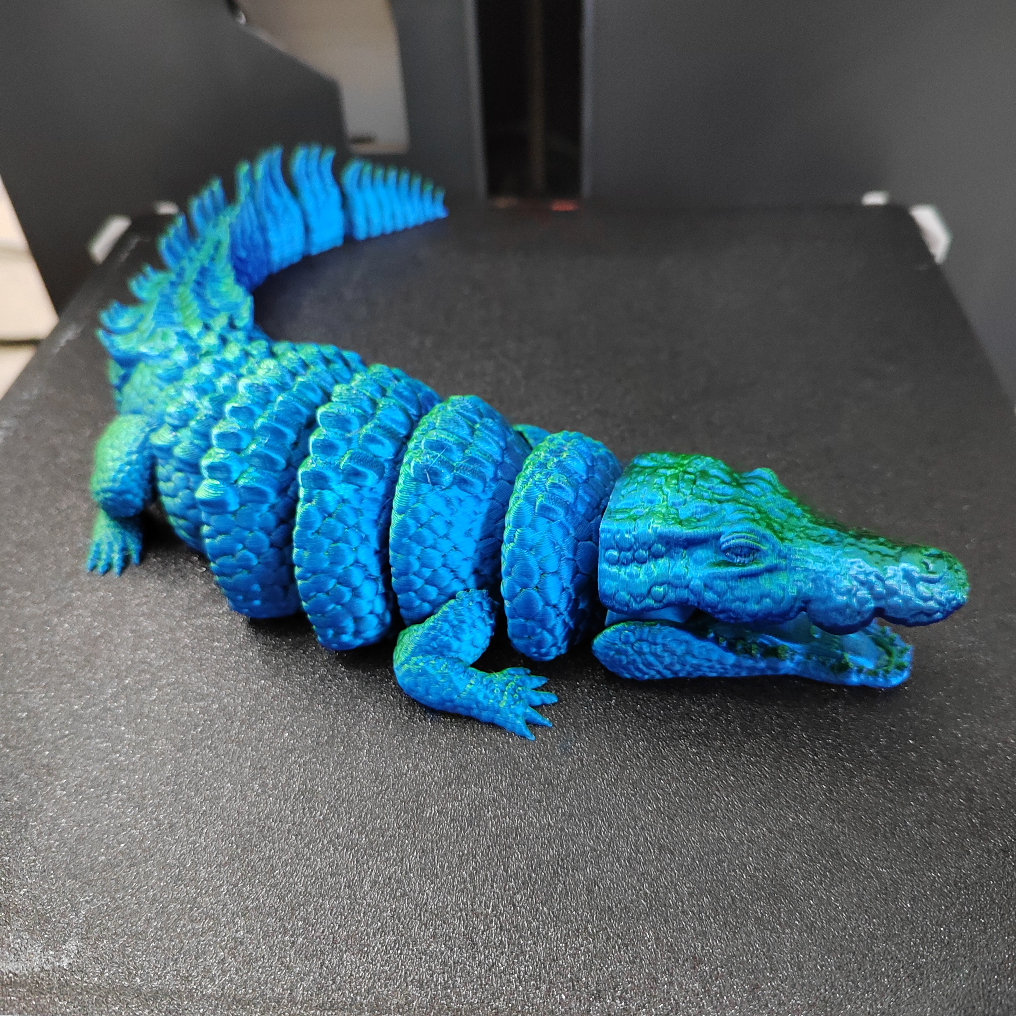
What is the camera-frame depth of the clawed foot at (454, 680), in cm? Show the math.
Opposite edges: (443, 604), (533, 739)
Actual span parallel to the image plane ≈ 2.9 cm
Apparent span = √((533 - 443)² + (739 - 604)²) = 162 px
Focal length ≈ 900 px
Depth = focal length · actual span / apparent span = 900 · 2.9 / 162 = 16.1 cm
